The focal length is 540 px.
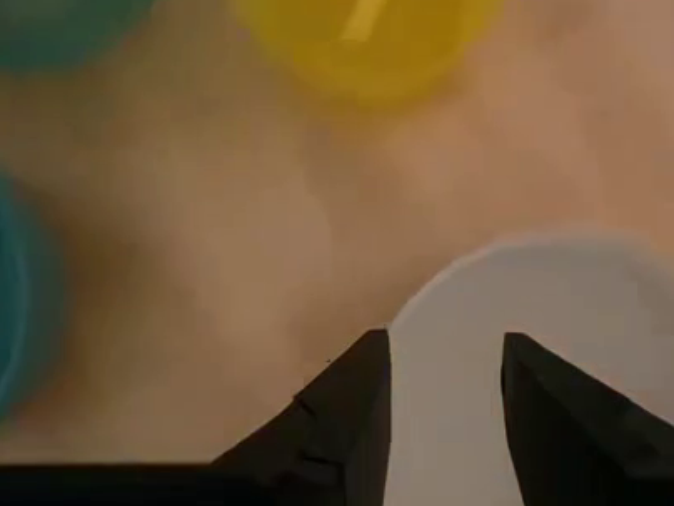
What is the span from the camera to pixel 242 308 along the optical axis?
0.27m

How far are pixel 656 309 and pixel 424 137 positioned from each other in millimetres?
144

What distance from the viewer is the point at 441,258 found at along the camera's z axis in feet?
0.86

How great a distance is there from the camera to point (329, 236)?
26.7cm

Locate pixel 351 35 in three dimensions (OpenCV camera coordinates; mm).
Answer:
(8, -108, 271)

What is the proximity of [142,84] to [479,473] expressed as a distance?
0.25 metres

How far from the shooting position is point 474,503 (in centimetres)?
25.4

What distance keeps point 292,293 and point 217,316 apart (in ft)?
0.12

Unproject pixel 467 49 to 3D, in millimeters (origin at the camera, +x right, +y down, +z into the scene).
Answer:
(66, -102, 268)

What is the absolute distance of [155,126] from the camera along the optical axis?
0.28 meters

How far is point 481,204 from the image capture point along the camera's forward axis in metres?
0.26

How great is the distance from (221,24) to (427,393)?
209 mm

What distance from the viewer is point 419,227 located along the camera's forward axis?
264 mm

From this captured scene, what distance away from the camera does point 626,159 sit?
26.0 cm

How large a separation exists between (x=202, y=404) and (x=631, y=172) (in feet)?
0.79

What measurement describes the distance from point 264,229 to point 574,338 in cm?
16.2

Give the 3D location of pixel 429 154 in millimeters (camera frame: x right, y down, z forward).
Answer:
(46, -49, 266)

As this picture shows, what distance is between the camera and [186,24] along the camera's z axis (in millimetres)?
278
